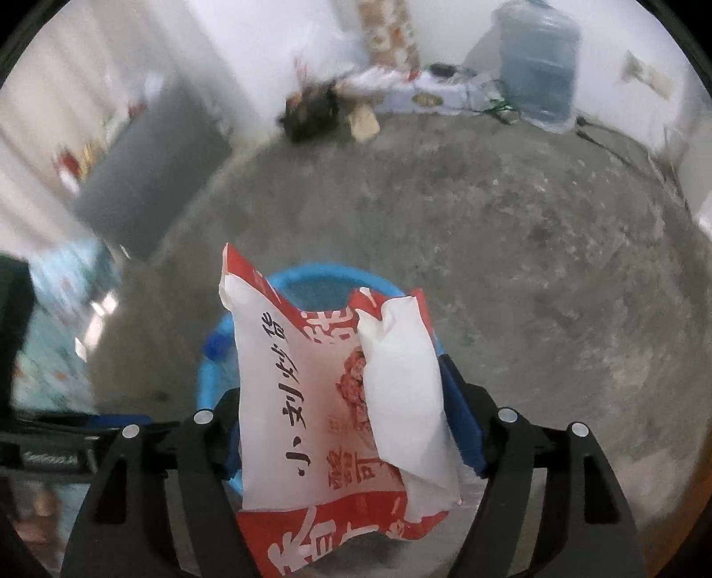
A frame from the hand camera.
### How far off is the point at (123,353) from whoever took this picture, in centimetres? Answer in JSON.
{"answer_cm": 65.4}

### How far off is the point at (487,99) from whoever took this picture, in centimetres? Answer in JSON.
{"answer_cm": 56.2}

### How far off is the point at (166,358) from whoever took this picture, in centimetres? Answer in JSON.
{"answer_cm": 57.5}

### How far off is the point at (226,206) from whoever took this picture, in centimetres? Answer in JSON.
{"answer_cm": 76.1}

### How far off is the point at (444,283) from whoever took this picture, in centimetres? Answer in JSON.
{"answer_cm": 43.9}

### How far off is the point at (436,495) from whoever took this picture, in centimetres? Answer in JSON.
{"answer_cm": 7.8}

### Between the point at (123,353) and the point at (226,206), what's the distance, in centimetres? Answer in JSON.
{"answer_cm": 60.3}

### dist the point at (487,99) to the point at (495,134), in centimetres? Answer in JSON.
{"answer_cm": 13.8}

